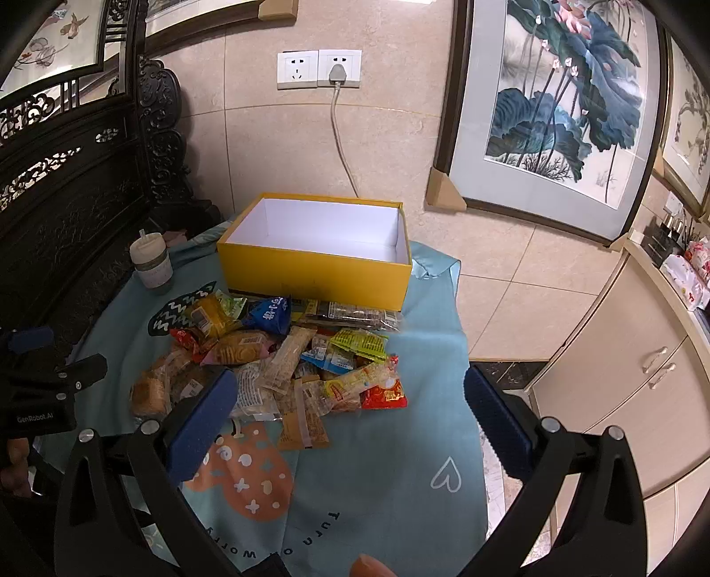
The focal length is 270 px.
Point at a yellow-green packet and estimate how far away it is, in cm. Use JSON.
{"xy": [362, 344], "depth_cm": 36.8}
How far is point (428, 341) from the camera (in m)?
0.440
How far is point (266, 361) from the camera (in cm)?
33.8
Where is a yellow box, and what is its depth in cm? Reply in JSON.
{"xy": [311, 275], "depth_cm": 43.1}
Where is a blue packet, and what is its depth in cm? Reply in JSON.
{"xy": [271, 313], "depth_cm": 40.7}
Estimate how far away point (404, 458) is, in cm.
29.3
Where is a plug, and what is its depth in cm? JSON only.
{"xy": [338, 73], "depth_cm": 39.9}
